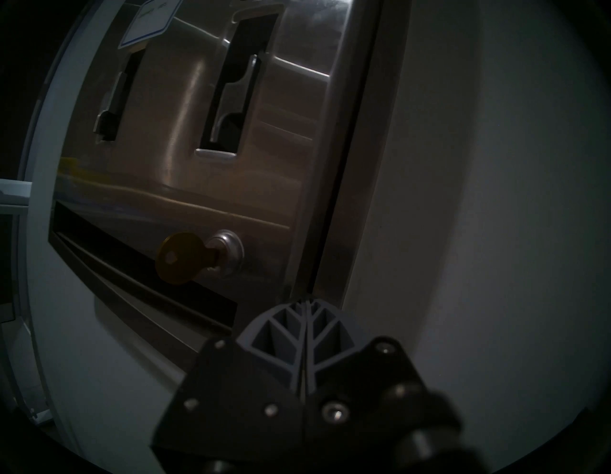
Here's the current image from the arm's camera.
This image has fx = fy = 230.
Could you estimate how far pixel (447, 226) is from the camera?
156 millimeters.

How far is pixel (447, 226) from pixel (316, 168)?
103 millimeters.

Please determine whether pixel (126, 383) is closer to the camera than pixel (404, 284). Write 1 for yes and 0 for no.
0

please estimate depth for pixel (459, 47)
149 millimeters.

Of pixel (373, 184) and pixel (316, 168), is the latter farther from the camera? Write 1 for yes and 0 for no.
0

Checking: how far is pixel (458, 314) from my camera right now?
153 millimeters.

So how far is pixel (459, 47) from pixel (126, 383)?
499 millimeters.

